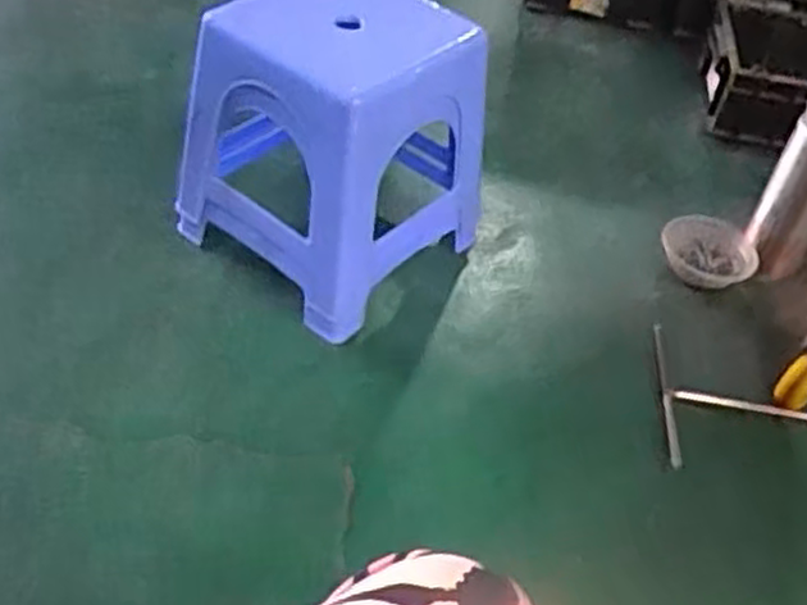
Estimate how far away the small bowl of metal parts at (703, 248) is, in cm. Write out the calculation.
Edge pixels: (663, 253), (757, 253)
Real size ≈ 11.5 cm
Size in the image = 757 - 663 = 94 px
Focal length ≈ 940 px
Depth = focal length · real size / size in the image = 940 · 11.5 / 94 = 115.0 cm
